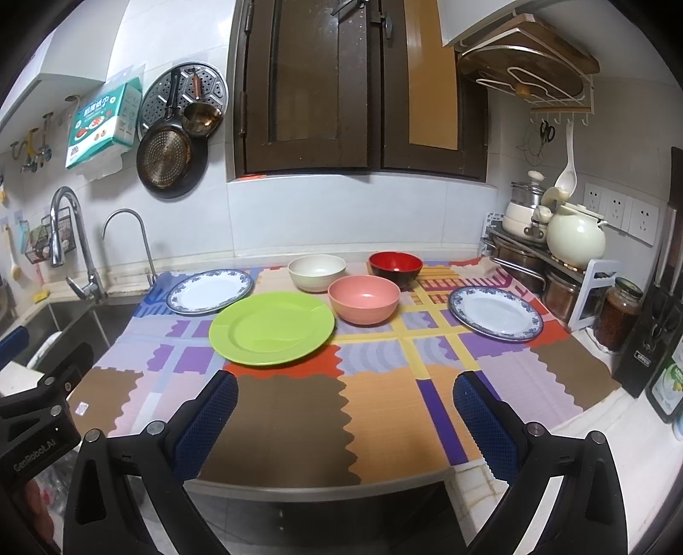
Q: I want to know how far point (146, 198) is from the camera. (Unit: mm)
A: About 546 millimeters
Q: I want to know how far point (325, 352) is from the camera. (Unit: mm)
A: About 401 millimeters
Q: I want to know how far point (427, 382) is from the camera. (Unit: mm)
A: About 340 millimeters
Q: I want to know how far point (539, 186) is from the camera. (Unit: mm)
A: About 510 millimeters
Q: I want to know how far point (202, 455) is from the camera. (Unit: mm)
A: About 69 millimeters
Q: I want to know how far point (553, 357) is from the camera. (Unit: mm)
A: About 358 millimeters
